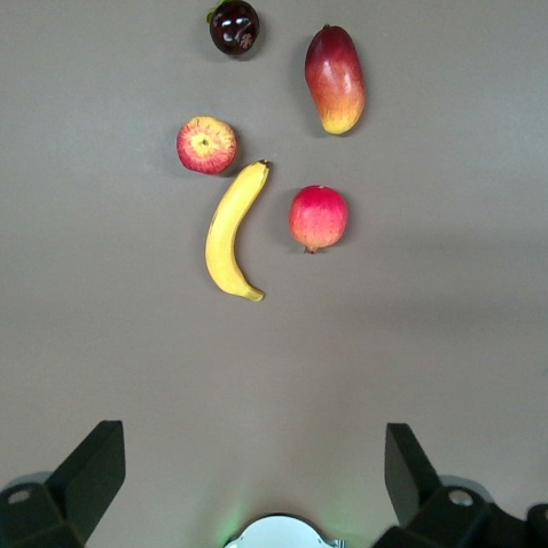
**Question:** Is the round fruit located at column 234, row 20 located up or down from the red-and-yellow apple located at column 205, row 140, as seen in the picture?
**Answer:** up

**Question:** The gripper's maximum opening is 10 cm. Is the red-and-yellow apple narrow enough to go between the fingers? (yes/no)
**Answer:** yes

**Question:** Tell me if the banana is up or down from the round fruit located at column 234, row 20 in this photo.
**Answer:** down

